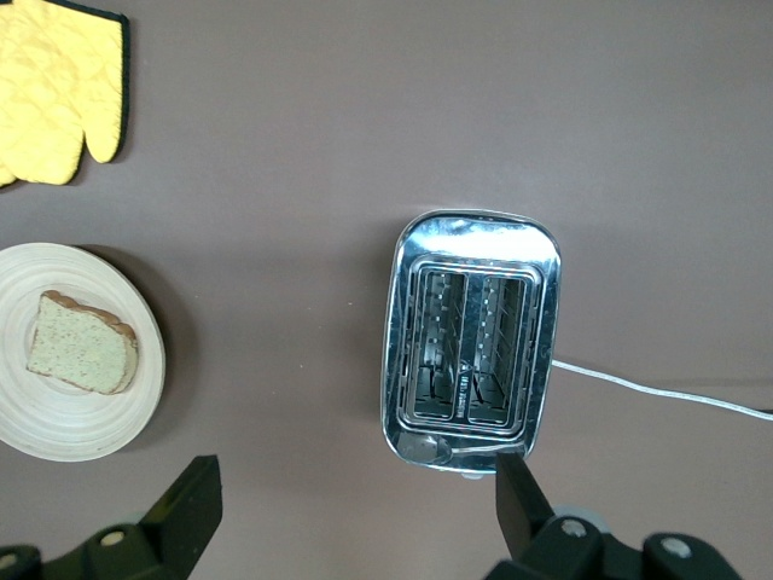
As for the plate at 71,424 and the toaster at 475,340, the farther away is the plate.
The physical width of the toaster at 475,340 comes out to 153 millimetres.
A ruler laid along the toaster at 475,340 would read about 243 millimetres.
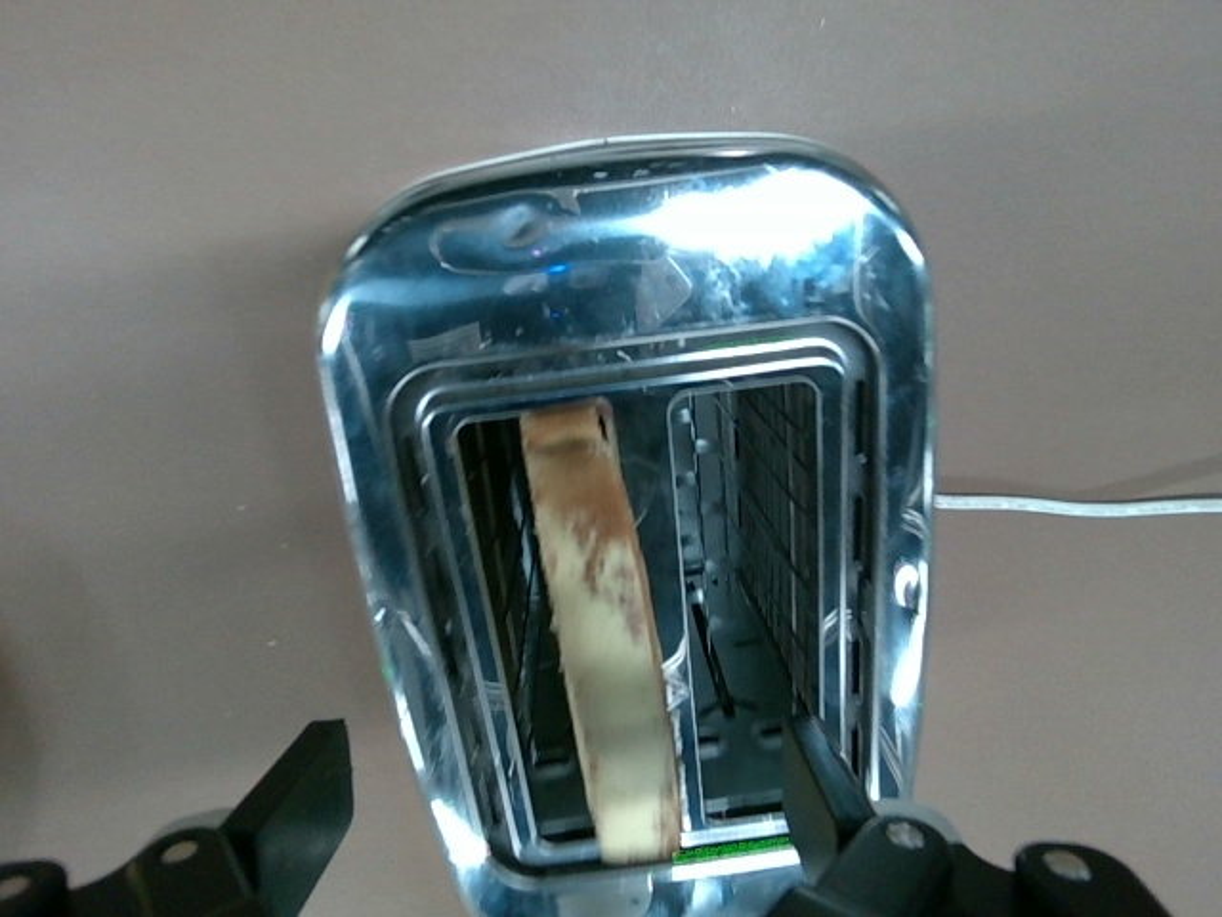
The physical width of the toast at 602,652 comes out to 21 millimetres.
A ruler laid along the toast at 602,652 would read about 104 millimetres.
